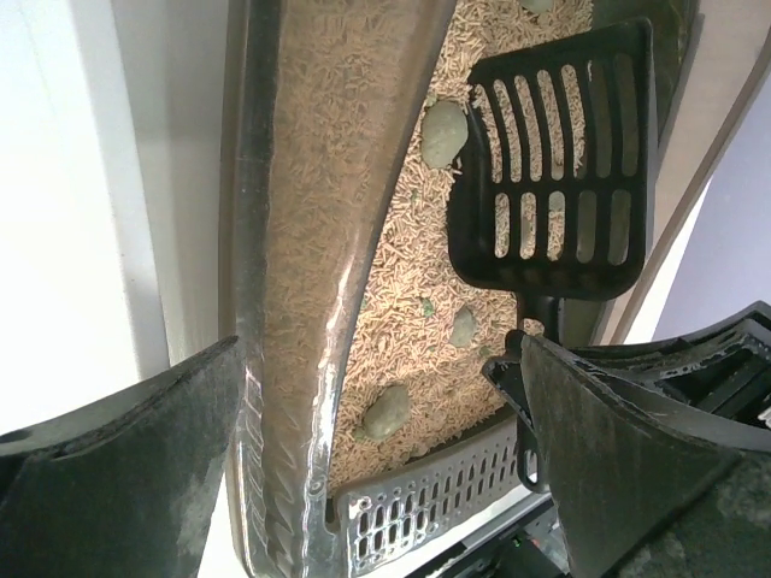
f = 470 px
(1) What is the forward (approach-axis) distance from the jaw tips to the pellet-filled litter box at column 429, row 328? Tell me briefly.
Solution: 7.8 centimeters.
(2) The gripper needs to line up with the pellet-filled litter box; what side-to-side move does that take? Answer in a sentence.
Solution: I'd say 2.6 centimeters to the right.
